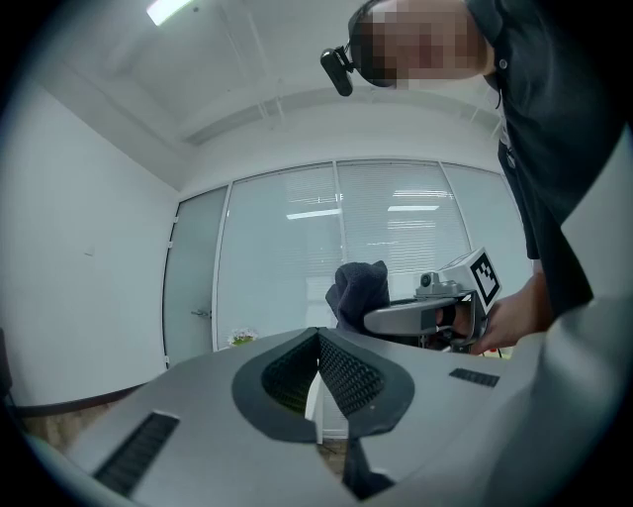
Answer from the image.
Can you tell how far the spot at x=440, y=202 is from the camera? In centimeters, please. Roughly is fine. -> 96
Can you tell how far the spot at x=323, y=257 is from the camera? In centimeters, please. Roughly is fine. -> 103
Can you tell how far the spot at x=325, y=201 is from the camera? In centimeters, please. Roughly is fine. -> 113
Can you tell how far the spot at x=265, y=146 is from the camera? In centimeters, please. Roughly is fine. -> 140
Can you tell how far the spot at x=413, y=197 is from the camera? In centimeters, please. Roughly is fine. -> 101
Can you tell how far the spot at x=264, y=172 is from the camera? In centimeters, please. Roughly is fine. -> 130
